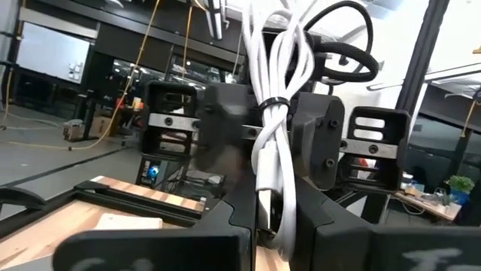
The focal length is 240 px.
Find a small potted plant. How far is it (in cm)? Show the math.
Position in the image: (461, 184)
Endpoints: (453, 200), (463, 176)
Apparent size = sqrt((463 - 453)^2 + (200 - 176)^2) = 26 px
Physical size: about 30.8 cm
Depth = focal length * physical size / apparent size = 240 * 30.8 / 26 = 284.3 cm
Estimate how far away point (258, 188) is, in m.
0.09
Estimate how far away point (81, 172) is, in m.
2.78
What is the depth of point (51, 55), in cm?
393.0
